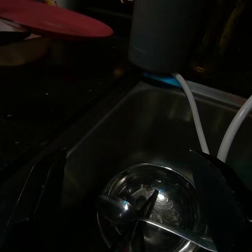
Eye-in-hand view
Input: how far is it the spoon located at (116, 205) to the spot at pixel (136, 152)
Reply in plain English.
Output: Measured point to point, the spoon located at (116, 205) and the spot at pixel (136, 152) are 0.152 m apart.
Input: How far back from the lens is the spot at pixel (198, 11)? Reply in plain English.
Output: The camera is separated from the spot at pixel (198, 11) by 0.339 m.
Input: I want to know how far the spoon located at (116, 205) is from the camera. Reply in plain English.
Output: From where the picture was taken, the spoon located at (116, 205) is about 0.348 m away.
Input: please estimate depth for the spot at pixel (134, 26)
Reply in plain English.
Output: Relative to the camera, the spot at pixel (134, 26) sits at a depth of 0.385 m.
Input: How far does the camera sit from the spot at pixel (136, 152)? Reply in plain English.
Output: In this image, the depth of the spot at pixel (136, 152) is roughly 0.477 m.
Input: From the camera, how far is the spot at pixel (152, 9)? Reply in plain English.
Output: The picture puts the spot at pixel (152, 9) at a depth of 0.336 m.
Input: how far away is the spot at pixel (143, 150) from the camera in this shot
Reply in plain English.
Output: The range from the camera to the spot at pixel (143, 150) is 0.481 m.
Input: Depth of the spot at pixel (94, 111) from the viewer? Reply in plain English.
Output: Along the camera's viewing axis, the spot at pixel (94, 111) is 0.301 m out.
